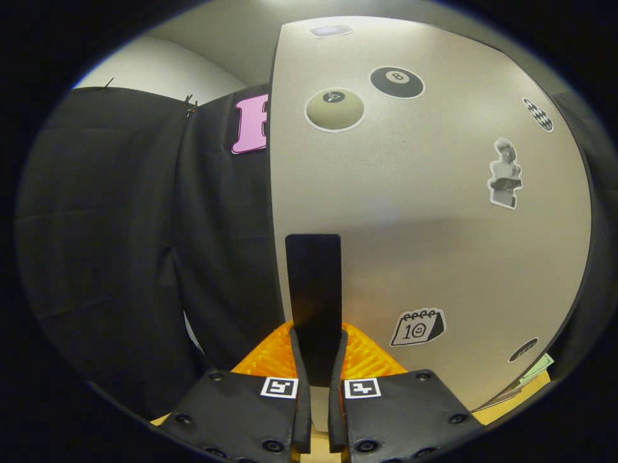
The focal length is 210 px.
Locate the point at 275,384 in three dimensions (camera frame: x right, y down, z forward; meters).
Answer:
(-0.015, 0.069, 0.060)

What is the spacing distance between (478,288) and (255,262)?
2.470 feet

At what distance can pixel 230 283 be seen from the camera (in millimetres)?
804

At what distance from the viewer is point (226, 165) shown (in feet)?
2.530

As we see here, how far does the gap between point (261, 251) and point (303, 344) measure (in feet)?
2.219

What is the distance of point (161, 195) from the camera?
0.802m

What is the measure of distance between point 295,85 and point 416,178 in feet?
0.444

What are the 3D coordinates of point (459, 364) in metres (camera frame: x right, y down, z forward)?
(0.151, 0.153, 0.122)

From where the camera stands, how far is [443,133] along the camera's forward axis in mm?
110

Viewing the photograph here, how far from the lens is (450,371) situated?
125 mm

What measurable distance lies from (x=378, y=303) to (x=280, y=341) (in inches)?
2.98

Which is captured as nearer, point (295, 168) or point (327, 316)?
point (327, 316)

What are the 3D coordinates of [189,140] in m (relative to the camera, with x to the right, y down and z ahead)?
(-0.578, -0.497, 0.777)

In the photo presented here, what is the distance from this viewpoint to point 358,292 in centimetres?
13.9

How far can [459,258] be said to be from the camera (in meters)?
0.117

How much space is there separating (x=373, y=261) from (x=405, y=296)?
0.040 metres

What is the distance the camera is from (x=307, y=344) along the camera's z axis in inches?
4.68

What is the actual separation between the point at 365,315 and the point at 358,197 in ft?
0.326

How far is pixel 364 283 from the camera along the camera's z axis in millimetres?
137
